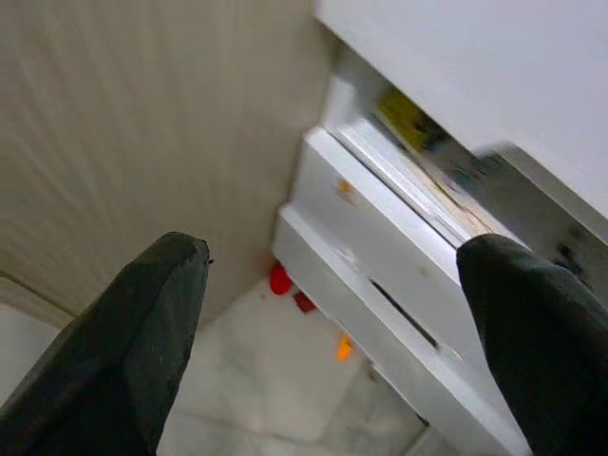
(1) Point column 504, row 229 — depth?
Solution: 13.5 in
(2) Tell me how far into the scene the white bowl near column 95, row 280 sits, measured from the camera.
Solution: I'd need a view that shows the white bowl, and this one doesn't.
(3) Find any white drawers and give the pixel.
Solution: column 381, row 247
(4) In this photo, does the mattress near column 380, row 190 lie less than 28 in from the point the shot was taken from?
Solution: I don't see the mattress anywhere in the frame.
